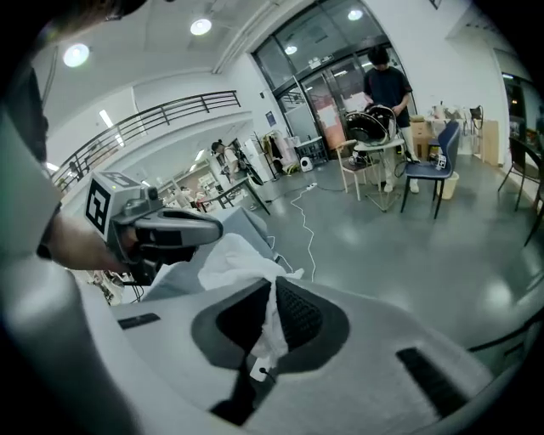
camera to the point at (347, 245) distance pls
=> 102.2 centimeters.
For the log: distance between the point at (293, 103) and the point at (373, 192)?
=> Looks like 358.0 centimeters.
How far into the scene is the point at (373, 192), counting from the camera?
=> Estimated at 143.2 centimeters.
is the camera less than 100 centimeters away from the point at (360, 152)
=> No
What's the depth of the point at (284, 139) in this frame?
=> I'd estimate 359.0 centimeters.
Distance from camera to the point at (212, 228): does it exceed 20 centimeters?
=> No
